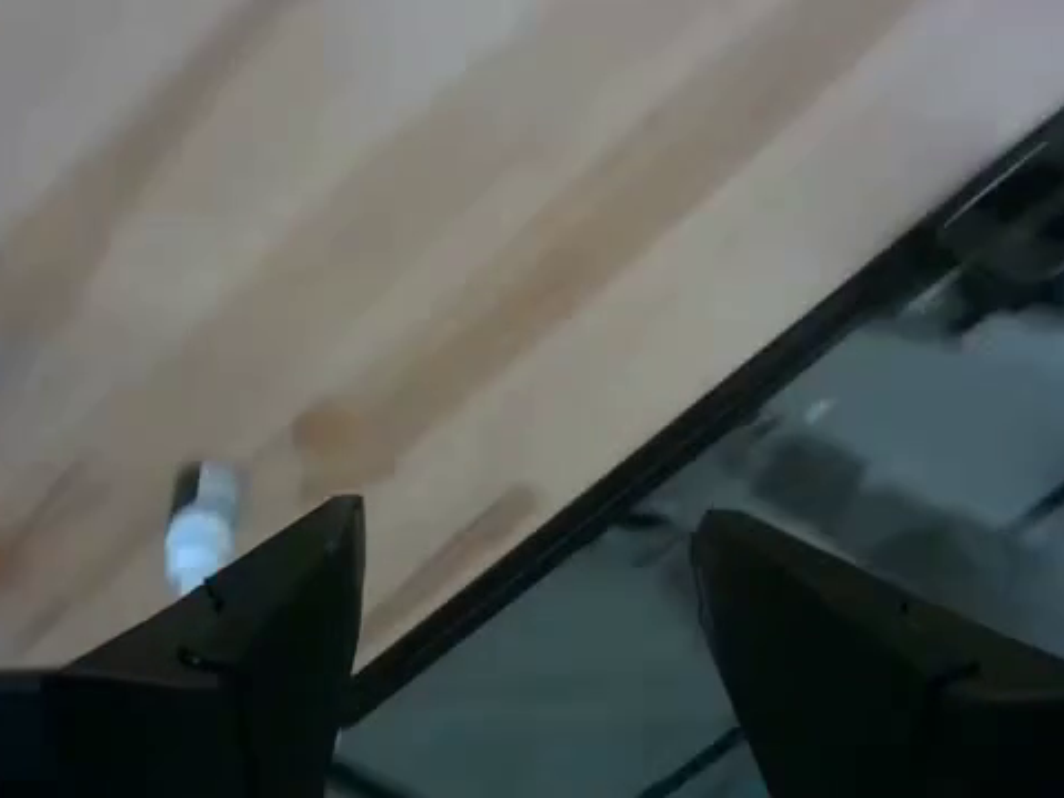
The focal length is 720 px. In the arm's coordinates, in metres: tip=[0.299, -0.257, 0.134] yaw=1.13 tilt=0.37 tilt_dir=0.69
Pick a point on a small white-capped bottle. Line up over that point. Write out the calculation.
Small white-capped bottle: pixel (207, 484)
Going straight down, the gripper lands at: (370, 284)
Offset right in the picture ≈ -0.056 m
Offset up in the picture ≈ -0.056 m
Picture right, in the arm's axes = (cos(yaw), sin(yaw)) = (cos(1.13), sin(1.13)) = (0.427, 0.904)
Picture up, in the arm's axes = (-sin(yaw), cos(yaw)) = (-0.904, 0.427)
Move = offset right × picture right + offset up × picture up = -0.056 × (0.427, 0.904) + (-0.056) × (-0.904, 0.427) = (0.027, -0.075) m
New position = tip + move = (0.299, -0.257) + (0.027, -0.075) = (0.326, -0.332) m
Length of the move = √(0.027² + (-0.075)²) = 0.080 m
Lined up already (within 0.02 m)? 0.080 ≥ 0.02, so no
